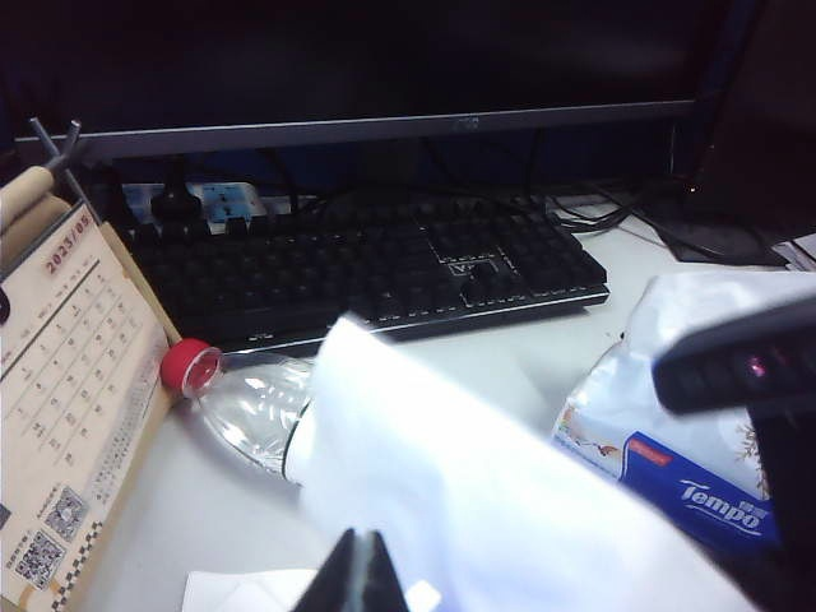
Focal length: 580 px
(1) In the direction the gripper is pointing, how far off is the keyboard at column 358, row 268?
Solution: 345 mm.
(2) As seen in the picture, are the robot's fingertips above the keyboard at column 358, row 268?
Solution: Nope.
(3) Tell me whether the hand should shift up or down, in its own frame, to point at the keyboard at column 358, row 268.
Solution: Down.
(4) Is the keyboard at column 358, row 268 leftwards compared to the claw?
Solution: Yep.
